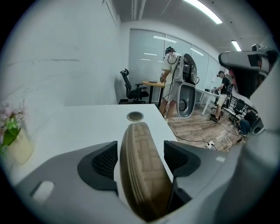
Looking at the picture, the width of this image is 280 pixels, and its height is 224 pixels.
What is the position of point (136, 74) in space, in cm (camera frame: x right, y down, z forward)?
(-14.0, -109.5, 186.1)

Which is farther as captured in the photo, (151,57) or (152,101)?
(152,101)

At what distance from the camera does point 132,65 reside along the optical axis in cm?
169.7

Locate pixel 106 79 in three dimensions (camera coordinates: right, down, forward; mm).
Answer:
(-575, -522, 957)

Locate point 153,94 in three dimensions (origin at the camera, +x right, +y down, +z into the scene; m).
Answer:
(0.417, -0.563, 2.227)

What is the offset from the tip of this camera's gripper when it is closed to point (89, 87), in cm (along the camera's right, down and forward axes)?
(-53.8, -29.1, 44.3)

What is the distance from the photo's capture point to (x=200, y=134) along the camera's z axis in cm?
116.1

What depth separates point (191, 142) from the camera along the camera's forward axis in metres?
1.03

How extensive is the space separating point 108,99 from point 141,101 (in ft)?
3.81

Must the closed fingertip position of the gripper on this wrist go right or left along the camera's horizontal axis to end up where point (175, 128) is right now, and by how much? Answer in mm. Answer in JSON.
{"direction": "right", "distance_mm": 751}

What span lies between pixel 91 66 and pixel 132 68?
1.46m

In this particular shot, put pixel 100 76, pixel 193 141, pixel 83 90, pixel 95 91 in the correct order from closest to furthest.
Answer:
pixel 83 90
pixel 95 91
pixel 100 76
pixel 193 141

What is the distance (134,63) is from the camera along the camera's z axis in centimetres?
167.8

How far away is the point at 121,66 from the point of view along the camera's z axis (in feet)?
5.40

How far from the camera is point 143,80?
1975 millimetres

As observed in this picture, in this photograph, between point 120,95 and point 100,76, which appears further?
point 120,95

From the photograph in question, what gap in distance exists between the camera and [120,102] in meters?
2.06

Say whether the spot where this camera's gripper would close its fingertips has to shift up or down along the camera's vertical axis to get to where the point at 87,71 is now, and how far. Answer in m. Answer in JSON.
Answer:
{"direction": "up", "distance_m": 0.446}

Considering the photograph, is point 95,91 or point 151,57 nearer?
point 95,91

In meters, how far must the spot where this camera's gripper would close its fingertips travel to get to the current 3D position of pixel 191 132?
1.66

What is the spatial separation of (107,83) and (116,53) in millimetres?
988

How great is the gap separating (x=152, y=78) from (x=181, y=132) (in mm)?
1753

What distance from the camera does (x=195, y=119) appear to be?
1622mm

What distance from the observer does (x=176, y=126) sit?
140.0cm

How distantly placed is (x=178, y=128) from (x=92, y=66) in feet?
5.96

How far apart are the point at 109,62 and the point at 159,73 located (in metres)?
1.52

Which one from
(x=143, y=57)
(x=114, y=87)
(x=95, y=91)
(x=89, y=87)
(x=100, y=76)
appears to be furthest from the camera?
(x=143, y=57)
